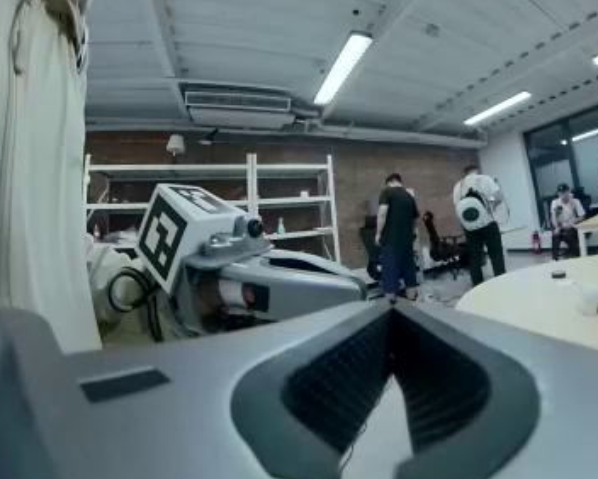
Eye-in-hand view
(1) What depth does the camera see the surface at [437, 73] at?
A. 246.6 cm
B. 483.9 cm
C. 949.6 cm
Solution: A. 246.6 cm
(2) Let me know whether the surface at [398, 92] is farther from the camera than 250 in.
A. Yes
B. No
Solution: B. No
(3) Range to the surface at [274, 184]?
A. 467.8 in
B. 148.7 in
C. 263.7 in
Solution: B. 148.7 in
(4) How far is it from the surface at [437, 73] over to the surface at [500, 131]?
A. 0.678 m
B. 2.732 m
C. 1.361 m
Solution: B. 2.732 m
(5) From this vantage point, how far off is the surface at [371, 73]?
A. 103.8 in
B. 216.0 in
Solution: A. 103.8 in
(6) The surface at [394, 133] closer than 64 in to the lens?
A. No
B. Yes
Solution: A. No
